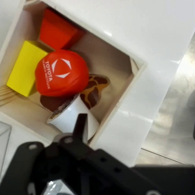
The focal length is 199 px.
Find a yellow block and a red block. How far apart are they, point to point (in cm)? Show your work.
Yellow block: pixel (26, 68), depth ≈ 24.5 cm
Red block: pixel (59, 30), depth ≈ 23.4 cm
Offset in the image plane ≈ 6.2 cm
Depth offset = 24.5 − 23.4 = 1.1 cm
Total distance = √(offset in the image plane² + depth offset²) = √(6.2² + 1.1²) = 6.3 cm
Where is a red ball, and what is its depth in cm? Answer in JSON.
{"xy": [60, 73], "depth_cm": 21.9}
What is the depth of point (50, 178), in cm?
11.5
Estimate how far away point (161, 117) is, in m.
0.43
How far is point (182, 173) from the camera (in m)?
0.09
